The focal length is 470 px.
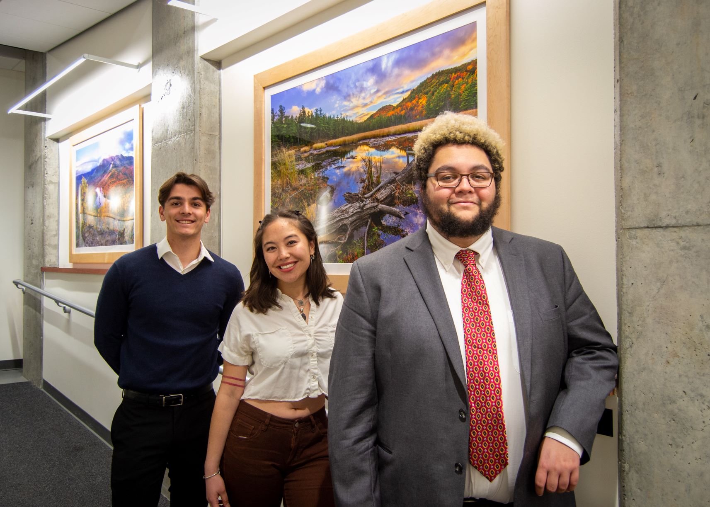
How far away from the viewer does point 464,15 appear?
202 cm

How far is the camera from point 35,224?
618cm

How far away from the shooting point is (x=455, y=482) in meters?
1.32

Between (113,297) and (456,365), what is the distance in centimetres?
188

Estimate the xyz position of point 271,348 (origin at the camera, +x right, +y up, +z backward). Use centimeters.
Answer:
(-33, -38, -187)

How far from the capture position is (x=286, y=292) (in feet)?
6.54

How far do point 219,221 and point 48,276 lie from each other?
3.91m

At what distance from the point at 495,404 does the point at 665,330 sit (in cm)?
52

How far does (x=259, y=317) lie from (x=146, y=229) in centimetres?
269

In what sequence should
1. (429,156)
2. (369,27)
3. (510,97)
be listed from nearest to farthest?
1. (429,156)
2. (510,97)
3. (369,27)

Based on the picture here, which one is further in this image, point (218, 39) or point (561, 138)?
point (218, 39)

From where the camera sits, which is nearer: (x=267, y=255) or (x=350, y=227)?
(x=267, y=255)

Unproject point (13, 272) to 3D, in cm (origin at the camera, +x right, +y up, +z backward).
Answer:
(-499, -28, -689)

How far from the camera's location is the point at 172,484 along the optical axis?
242 cm

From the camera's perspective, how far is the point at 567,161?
69.7 inches

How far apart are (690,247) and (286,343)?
138 cm

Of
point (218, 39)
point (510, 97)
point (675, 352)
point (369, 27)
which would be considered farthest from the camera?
point (218, 39)

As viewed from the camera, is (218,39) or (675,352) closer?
(675,352)

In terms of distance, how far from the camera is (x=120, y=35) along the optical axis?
14.5ft

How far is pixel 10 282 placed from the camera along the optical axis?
684 centimetres

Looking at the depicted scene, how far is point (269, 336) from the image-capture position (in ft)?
6.20

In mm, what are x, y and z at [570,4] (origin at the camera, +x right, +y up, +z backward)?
(802, 928, -1756)

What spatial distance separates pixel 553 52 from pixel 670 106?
0.60 meters
